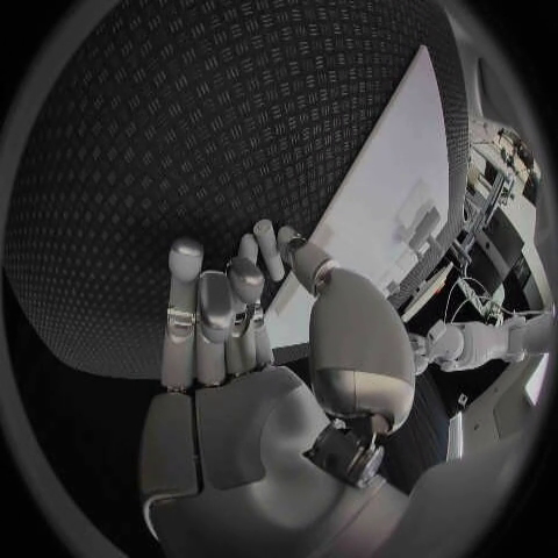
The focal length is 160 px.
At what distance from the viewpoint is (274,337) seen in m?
0.26

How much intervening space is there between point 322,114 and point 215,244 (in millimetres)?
109

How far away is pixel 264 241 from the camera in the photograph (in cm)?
11.5

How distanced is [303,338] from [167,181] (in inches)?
12.15

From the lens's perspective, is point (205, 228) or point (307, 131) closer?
point (307, 131)

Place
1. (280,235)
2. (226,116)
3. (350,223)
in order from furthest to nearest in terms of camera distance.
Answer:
(350,223) > (280,235) > (226,116)

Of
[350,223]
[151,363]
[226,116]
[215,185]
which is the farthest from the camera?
[151,363]

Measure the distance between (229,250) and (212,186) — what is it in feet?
0.15

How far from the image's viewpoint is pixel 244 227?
117 millimetres

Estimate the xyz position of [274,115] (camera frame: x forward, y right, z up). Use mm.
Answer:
(74, 0, 77)

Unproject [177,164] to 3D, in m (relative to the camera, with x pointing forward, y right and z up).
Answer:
(0.073, -0.058, 0.054)

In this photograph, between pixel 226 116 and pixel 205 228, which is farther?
pixel 205 228

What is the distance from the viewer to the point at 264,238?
4.49 inches

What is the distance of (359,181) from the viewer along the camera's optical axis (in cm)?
11.7

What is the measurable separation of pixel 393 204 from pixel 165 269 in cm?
24.4

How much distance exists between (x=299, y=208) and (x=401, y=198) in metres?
0.14

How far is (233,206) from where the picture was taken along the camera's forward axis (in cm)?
10.3

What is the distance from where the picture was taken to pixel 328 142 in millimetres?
92

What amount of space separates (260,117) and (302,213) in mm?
69

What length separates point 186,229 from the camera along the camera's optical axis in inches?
3.96

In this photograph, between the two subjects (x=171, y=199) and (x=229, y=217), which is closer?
(x=171, y=199)

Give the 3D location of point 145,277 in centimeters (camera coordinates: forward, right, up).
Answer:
(10.9, -11.3, 0.1)

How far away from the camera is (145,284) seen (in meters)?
0.11
